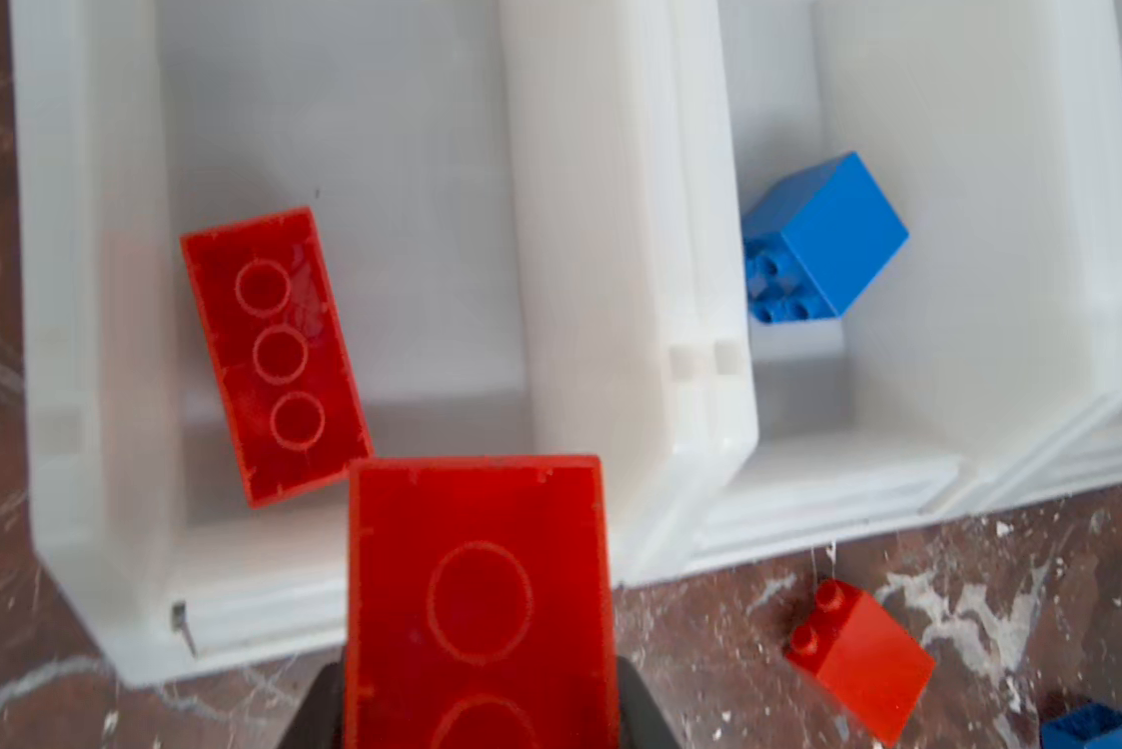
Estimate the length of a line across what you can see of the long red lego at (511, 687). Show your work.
Real size ≈ 3.1 cm
Opposite edges: (347, 687), (615, 687)
Apparent size = 615 - 347 = 268 px
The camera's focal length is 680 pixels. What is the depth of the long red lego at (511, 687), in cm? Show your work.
Depth = focal length × real size / apparent size = 680 × 3.1 / 268 = 7.9 cm
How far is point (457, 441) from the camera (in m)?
0.200
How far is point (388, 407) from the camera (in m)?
0.195
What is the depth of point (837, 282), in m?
0.201
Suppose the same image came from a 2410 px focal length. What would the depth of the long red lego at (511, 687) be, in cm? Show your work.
Depth = focal length × real size / apparent size = 2410 × 3.1 / 268 = 27.9 cm
